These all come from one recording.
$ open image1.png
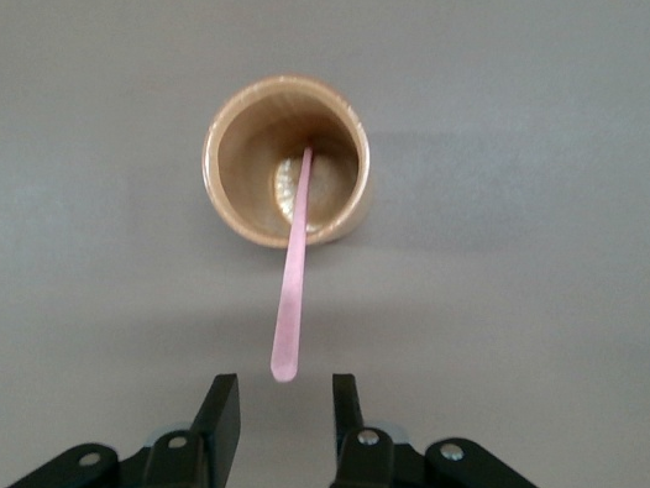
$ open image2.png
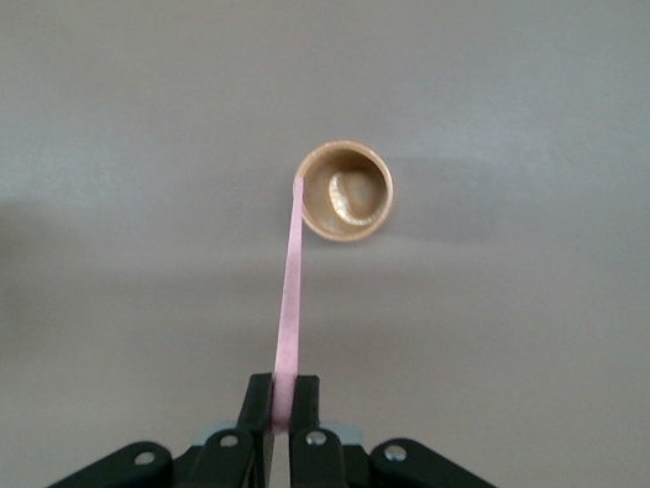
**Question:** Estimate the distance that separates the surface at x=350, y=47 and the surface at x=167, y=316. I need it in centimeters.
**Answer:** Roughly 37.0 centimetres

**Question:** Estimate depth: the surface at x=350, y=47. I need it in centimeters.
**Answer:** Roughly 49.4 centimetres

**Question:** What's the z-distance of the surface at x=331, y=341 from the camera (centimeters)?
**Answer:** Roughly 53.1 centimetres

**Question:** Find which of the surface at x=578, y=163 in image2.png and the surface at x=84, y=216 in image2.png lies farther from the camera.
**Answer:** The surface at x=84, y=216 in image2.png

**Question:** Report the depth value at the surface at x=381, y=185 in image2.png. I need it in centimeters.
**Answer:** Roughly 49.3 centimetres

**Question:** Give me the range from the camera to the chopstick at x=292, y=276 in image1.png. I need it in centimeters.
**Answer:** Roughly 19.4 centimetres

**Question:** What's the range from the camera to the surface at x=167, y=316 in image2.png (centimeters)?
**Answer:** Roughly 56.8 centimetres

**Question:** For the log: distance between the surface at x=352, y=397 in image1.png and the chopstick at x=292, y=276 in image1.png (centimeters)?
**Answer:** Roughly 6.4 centimetres

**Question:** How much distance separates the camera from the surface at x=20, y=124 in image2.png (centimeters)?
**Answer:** Roughly 58.2 centimetres

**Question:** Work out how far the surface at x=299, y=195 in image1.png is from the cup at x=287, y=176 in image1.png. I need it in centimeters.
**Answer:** Roughly 8.1 centimetres

